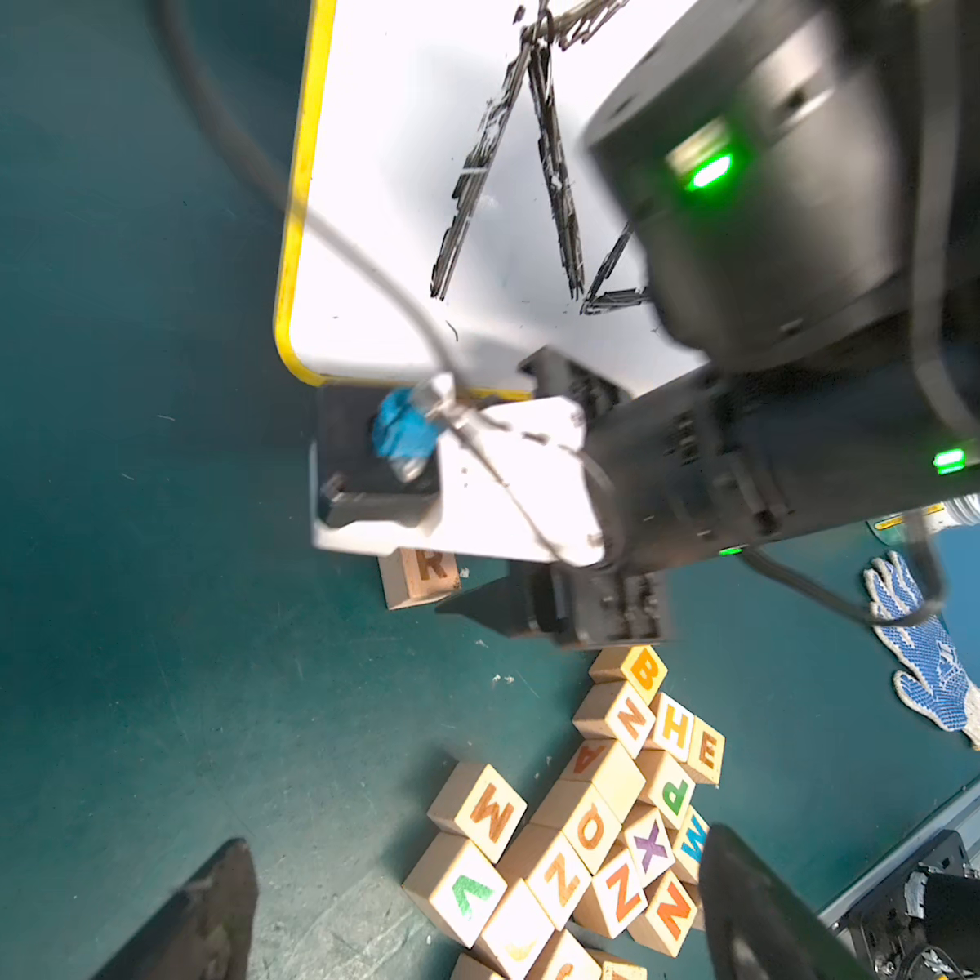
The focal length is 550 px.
How far forward must the end effector still travel before its fingertips come level with the whiteboard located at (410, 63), in cm? A rough figure will do. Use a full sentence. Depth-wise, along the approach, the whiteboard lies in front of the fingers by 15 cm.
Looking down from my wrist, is the whiteboard off to my left? True or false? True
